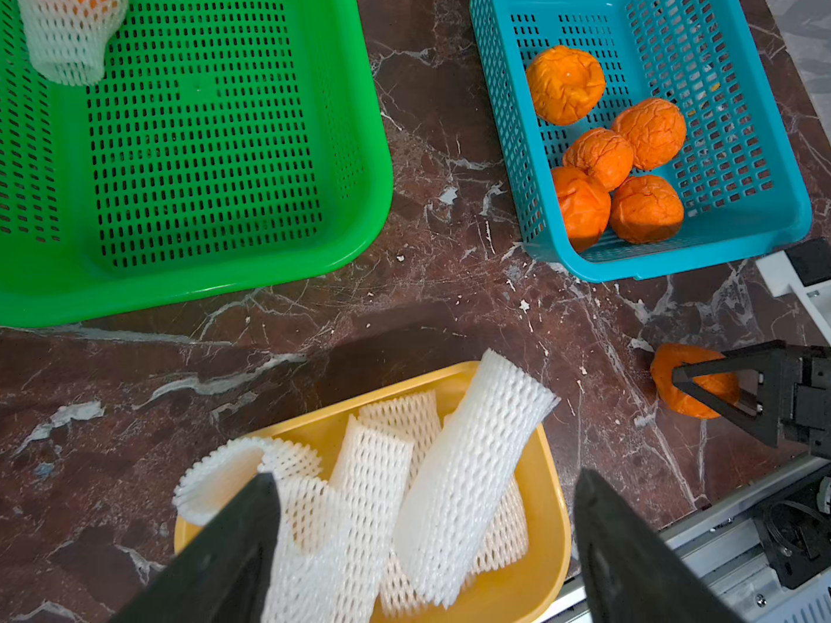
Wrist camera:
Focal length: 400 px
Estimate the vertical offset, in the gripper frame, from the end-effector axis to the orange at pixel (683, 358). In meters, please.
Down by 0.145 m.
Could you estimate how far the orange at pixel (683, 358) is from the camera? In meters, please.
Approximately 0.364 m.
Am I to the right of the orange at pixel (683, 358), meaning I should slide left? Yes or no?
No
